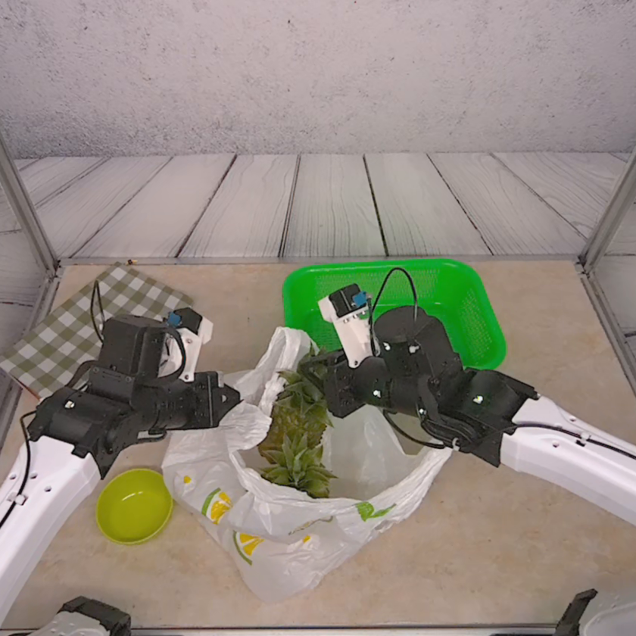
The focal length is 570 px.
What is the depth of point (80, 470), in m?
0.49
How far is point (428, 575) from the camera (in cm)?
82.6
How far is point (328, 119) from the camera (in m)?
1.03
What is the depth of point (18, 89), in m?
0.98
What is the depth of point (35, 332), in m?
1.10
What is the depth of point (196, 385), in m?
0.67
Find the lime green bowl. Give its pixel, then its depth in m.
(135, 507), 0.863 m
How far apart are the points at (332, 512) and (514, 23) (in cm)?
78.2
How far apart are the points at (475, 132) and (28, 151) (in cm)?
83.0
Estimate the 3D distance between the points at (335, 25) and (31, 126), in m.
0.56
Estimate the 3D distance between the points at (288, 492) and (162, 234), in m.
0.71
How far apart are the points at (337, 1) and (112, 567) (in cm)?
91.3
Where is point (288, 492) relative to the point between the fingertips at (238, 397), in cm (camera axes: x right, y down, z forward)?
6.7, 9.9, -8.4
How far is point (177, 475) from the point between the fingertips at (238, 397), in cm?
15.2
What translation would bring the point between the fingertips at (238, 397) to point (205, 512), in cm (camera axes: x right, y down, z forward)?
-4.3, 15.1, -0.8
